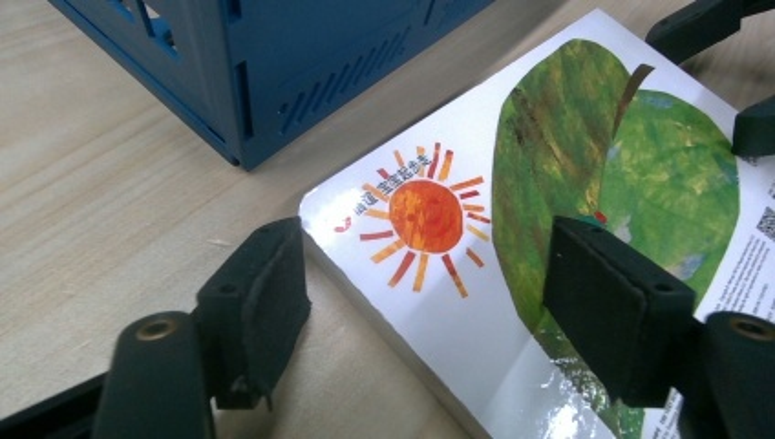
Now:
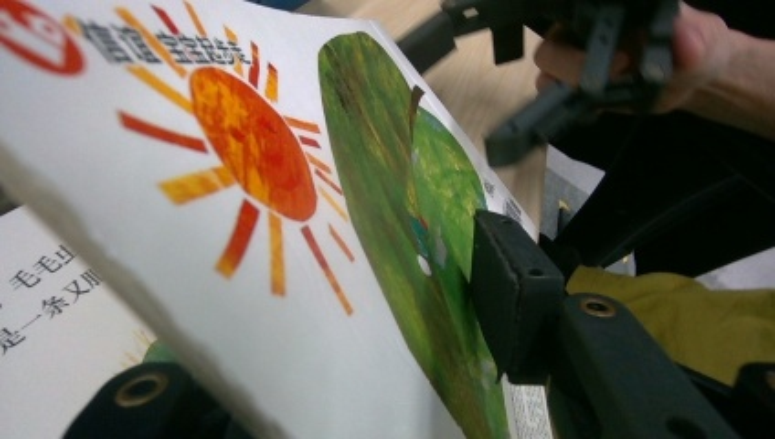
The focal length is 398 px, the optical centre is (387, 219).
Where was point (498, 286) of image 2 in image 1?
on the gripper
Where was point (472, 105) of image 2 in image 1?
[755, 74]
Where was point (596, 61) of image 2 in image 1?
out of view
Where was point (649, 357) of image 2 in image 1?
on the gripper
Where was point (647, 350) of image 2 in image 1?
on the gripper
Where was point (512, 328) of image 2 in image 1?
on the gripper
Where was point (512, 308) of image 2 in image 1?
on the gripper
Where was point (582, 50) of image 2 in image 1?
out of view
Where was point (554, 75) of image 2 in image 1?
out of view
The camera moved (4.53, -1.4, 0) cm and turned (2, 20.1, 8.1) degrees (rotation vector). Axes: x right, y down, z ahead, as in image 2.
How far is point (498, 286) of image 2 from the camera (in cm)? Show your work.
Same point in image 1: it moves with the camera, so can't triangulate
Depth by eye ≈ 8.1 cm
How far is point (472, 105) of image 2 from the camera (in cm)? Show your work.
Same point in image 1: (755, 74)
Lens distortion: small
Without the rotation = (755, 74) rotated by (-2, -20.1, -8.1) degrees = (534, 85)
Disparity in x = 534 - 472 = 62 px
Pixels from centre = 534 - 387 = 147 px
Depth = (focal length × move right - pixels from centre × move ahead) / disparity = (398 × 4.53 - 147 × 0) / 62 = (1802.94 - 0) / 62 = 1802.94 / 62 = 29.1 cm
